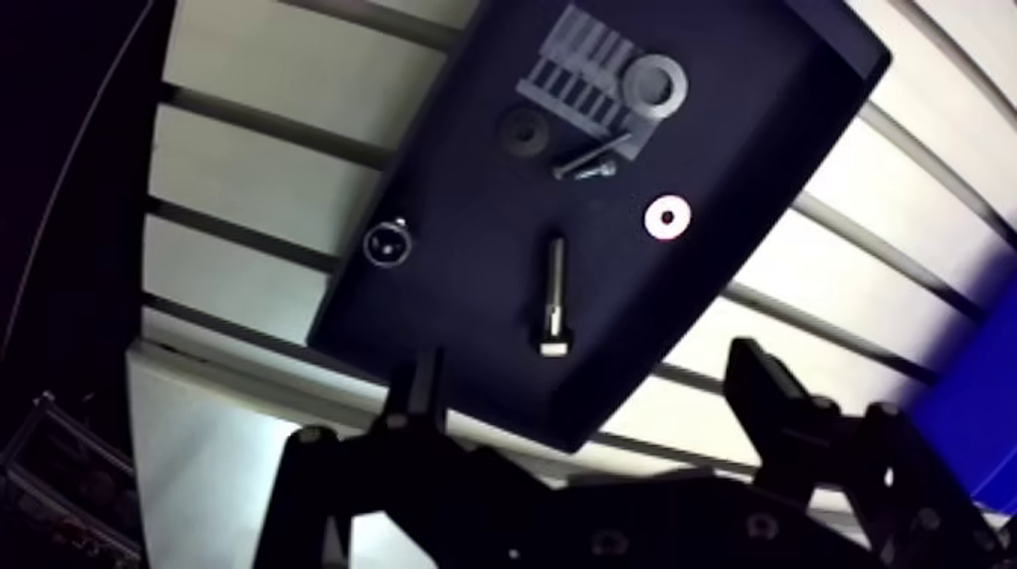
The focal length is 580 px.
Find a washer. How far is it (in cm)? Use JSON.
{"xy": [665, 220], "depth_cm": 21.5}
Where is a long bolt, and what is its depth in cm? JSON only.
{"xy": [556, 295], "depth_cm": 22.0}
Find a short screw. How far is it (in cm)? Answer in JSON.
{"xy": [606, 170], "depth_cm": 19.7}
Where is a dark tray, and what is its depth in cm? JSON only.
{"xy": [453, 227], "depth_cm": 21.6}
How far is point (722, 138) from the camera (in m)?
0.198
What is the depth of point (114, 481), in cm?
155.6
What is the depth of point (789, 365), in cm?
26.6
